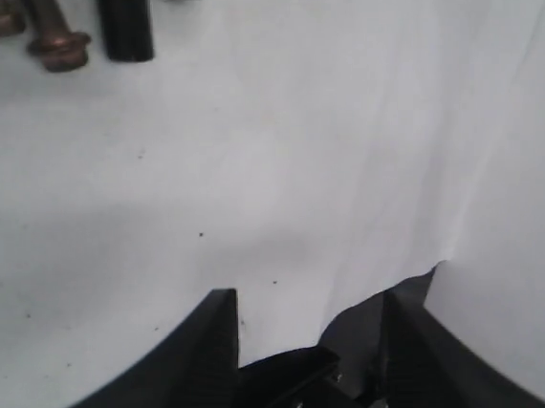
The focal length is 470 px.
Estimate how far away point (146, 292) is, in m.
0.222
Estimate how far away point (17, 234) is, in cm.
16.6
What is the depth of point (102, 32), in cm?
16.1
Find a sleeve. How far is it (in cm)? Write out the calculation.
Position in the image: (124, 24)
Edge pixels: (100, 26), (150, 21)
Apparent span = sqrt((150 - 100)^2 + (26 - 21)^2) = 50 px
Real span ≈ 1.6 cm
Depth = focal length * real span / apparent span = 470 * 1.6 / 50 = 15.0 cm
